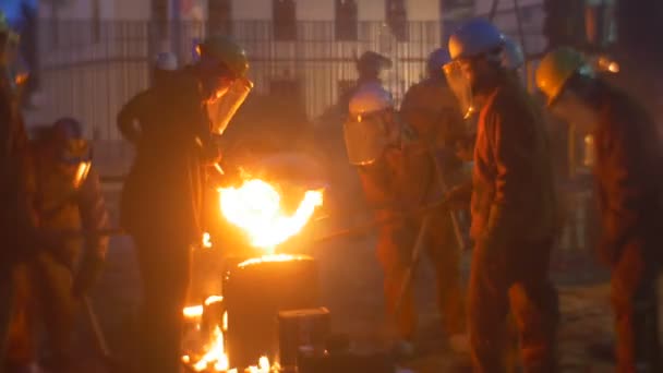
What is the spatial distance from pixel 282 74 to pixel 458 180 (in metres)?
13.7

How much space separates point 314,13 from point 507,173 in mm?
25796

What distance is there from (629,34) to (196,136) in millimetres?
5570

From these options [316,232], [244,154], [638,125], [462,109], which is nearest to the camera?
[638,125]

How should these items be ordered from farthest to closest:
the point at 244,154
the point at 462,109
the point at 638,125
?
the point at 244,154, the point at 462,109, the point at 638,125

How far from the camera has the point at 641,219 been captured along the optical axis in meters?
5.11

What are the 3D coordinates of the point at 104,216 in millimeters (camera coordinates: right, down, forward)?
(-1502, 198, 6461)

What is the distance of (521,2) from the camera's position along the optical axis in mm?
32312

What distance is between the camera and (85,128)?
69.5ft

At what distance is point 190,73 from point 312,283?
4.80 ft

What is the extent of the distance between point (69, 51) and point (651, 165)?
62.6 ft

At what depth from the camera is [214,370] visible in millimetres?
5930

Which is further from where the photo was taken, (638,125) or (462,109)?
(462,109)

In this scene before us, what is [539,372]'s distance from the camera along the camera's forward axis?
5285mm

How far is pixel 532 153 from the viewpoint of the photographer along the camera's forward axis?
5.12 metres

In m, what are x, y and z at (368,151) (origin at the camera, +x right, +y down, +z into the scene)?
(0.26, -0.25, 6.98)

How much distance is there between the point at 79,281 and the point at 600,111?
3.33m

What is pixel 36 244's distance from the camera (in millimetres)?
4926

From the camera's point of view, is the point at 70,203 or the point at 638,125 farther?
the point at 70,203

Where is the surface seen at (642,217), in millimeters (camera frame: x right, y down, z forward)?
(1627, 162, 5113)

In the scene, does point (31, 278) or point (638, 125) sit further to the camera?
point (31, 278)

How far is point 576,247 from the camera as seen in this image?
11.1 meters

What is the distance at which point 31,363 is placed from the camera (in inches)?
236
